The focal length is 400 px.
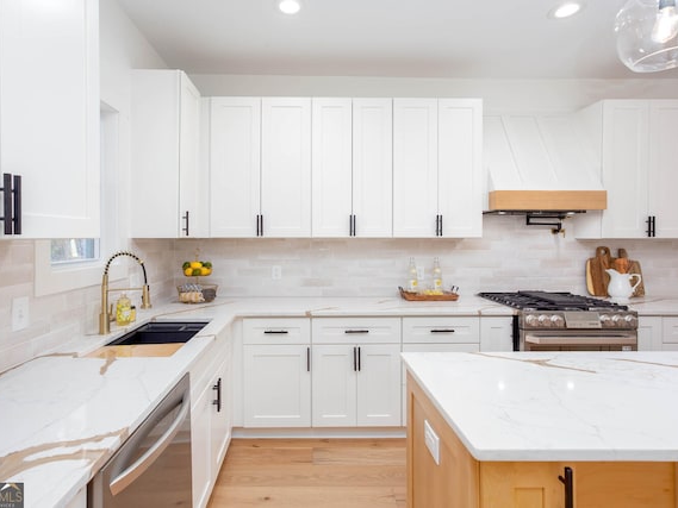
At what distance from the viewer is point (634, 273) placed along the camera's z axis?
11.1 feet

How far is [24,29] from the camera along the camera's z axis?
1.01m

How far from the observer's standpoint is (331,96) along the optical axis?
3.29m

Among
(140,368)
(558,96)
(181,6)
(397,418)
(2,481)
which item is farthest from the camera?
(558,96)

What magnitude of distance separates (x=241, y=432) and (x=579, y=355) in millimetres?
2158

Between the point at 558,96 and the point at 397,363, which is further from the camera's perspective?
the point at 558,96

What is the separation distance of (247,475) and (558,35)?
3455 mm

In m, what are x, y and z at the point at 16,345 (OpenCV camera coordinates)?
(-1.24, 0.35, 1.48)

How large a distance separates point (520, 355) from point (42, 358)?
1937 millimetres

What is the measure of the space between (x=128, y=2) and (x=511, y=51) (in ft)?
8.39

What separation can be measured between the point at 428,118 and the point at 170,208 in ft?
6.40

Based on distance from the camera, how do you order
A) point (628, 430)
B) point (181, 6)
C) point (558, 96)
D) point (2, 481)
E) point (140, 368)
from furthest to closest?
point (558, 96), point (181, 6), point (140, 368), point (628, 430), point (2, 481)

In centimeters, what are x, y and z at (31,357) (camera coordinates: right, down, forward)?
(-124, 42, 156)

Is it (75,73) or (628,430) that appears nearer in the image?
(628,430)

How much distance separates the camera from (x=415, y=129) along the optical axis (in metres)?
2.98

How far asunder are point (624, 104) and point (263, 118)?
9.04 feet

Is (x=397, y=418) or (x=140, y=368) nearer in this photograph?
(x=140, y=368)

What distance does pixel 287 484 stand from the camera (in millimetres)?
2255

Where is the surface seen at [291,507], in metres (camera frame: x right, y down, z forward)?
(-0.25, 1.33, 2.07)

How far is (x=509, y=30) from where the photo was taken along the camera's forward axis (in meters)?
2.62

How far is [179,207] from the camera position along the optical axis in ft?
8.44

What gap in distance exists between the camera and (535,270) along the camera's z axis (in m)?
3.42

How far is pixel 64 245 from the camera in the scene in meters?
1.93
